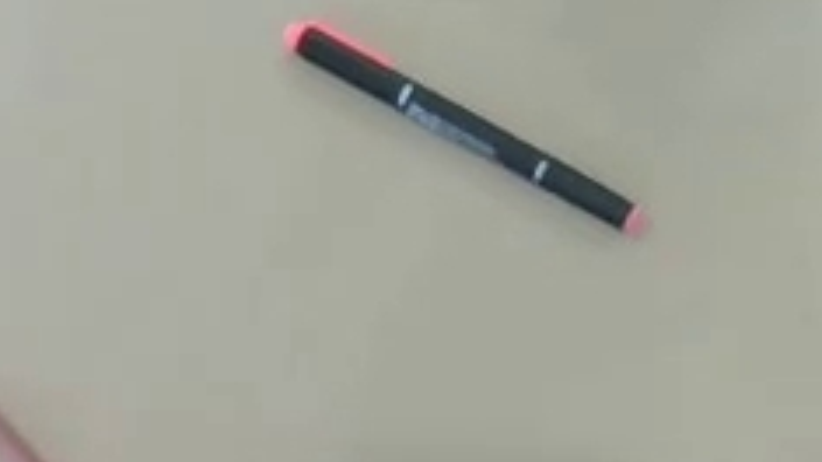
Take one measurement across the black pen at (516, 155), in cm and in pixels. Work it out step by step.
True size ≈ 13.8 cm
Edges: (291, 28), (644, 228)
Size in pixels = √((644 − 291)² + (228 − 28)²) = 406 px
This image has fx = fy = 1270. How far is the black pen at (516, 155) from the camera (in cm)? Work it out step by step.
Depth = focal length × true size ÷ size in pixels = 1270 × 13.8 ÷ 406 = 43.2 cm
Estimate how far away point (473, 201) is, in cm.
42.3
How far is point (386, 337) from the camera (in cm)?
41.2
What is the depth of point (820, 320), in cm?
40.8
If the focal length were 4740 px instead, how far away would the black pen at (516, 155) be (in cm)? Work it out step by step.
Depth = focal length × true size ÷ size in pixels = 4740 × 13.8 ÷ 406 = 161.1 cm
